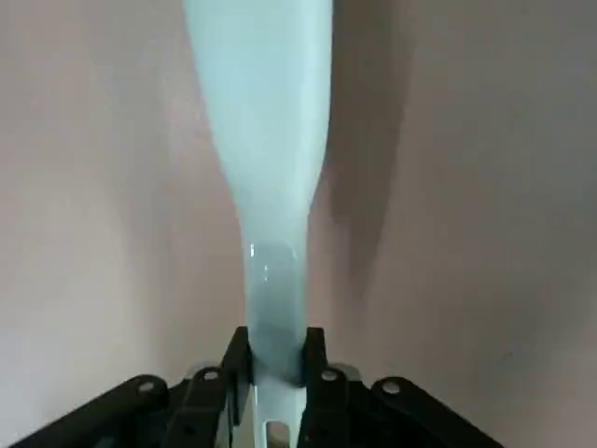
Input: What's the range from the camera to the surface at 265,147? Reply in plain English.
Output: Relative to the camera, the surface at 265,147 sits at a depth of 10.5 cm.
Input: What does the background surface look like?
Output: It is a plain, smooth-looking surface in a pale pinkish-beige to grey tone, with soft shadows on it.
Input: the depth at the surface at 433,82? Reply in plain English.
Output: In camera coordinates, the surface at 433,82 has a depth of 18.3 cm.
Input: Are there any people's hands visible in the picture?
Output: No, there are no hands visible in the picture.
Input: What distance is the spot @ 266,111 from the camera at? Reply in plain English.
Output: Along the camera's viewing axis, the spot @ 266,111 is 10.0 cm out.
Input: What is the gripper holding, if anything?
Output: It is holding a smooth, pale blue-green utensil-like object, which has a narrow neck and a wider part beyond it.
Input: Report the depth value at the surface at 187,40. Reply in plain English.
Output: From where the picture was taken, the surface at 187,40 is about 18.7 cm away.
